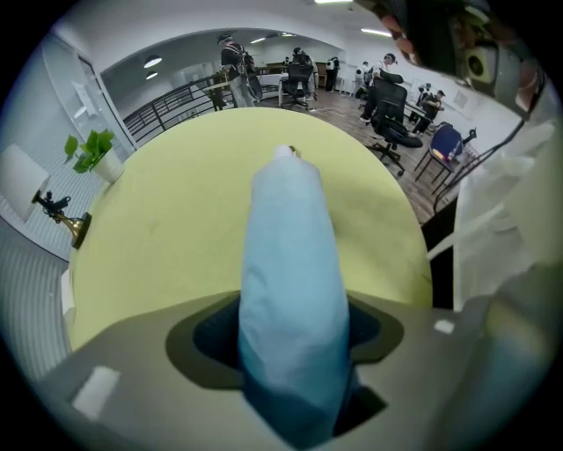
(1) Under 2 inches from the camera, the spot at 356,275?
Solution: No
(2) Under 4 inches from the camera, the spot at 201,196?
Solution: No
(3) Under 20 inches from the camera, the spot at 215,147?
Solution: Yes
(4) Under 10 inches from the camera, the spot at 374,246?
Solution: Yes
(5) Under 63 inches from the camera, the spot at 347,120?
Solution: No
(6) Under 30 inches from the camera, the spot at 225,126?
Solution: Yes
